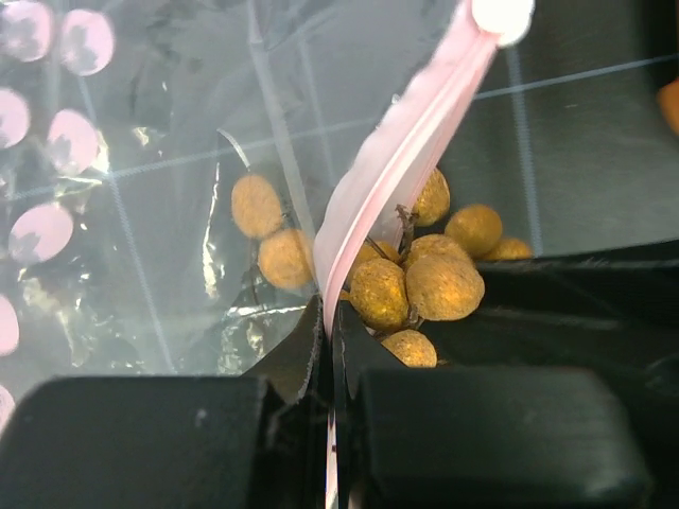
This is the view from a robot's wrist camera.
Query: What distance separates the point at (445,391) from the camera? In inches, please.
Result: 1.3 in
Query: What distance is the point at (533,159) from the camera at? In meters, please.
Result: 0.232 m
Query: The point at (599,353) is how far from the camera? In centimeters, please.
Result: 9.8 cm
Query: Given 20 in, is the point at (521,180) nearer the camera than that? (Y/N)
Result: Y
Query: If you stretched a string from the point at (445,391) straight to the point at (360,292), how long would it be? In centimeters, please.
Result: 9.9 cm
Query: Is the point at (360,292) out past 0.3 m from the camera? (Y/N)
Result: N
